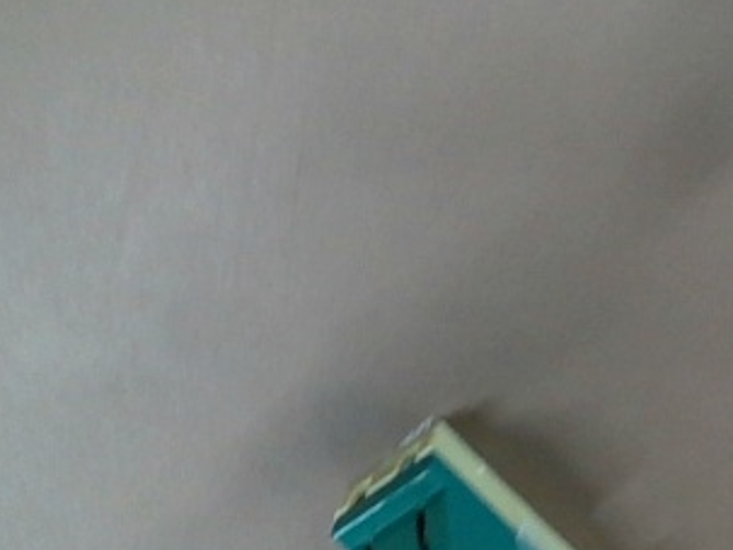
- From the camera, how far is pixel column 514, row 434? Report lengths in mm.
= 284
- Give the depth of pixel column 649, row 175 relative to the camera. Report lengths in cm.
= 24.3
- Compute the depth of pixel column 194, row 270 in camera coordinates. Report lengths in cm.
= 28.9
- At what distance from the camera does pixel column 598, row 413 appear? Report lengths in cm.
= 27.4
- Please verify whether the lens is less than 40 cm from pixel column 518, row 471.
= Yes.
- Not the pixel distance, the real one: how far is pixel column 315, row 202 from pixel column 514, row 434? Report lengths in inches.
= 3.6
